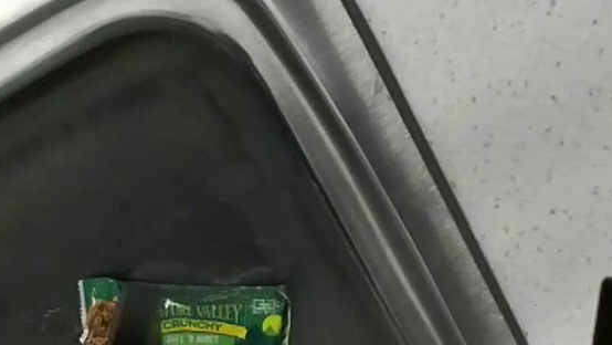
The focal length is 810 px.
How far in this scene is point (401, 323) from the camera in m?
0.40

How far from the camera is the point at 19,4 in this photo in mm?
323

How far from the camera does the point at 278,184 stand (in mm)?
496

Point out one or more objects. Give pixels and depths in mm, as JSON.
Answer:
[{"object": "packet", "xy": [219, 324], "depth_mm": 492}]

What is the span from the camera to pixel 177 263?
0.50 meters

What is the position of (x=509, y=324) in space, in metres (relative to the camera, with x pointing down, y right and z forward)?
(0.075, 0.099, 0.405)

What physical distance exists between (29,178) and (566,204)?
11.74 inches

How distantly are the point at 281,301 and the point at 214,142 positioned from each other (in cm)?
10.7

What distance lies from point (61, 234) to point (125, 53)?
0.12 m

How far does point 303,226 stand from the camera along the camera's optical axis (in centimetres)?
50.7

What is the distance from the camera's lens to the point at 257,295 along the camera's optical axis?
498 millimetres

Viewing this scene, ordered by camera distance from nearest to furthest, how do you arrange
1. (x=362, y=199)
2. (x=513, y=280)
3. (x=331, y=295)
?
(x=362, y=199), (x=513, y=280), (x=331, y=295)

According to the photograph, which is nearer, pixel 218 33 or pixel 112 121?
pixel 218 33

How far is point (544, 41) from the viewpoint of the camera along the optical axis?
0.37 meters

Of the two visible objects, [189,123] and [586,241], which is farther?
[189,123]

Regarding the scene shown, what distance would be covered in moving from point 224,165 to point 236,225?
40 mm

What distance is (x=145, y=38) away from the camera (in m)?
0.46

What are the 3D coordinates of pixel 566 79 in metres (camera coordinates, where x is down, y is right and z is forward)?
(-0.041, 0.115, 0.376)
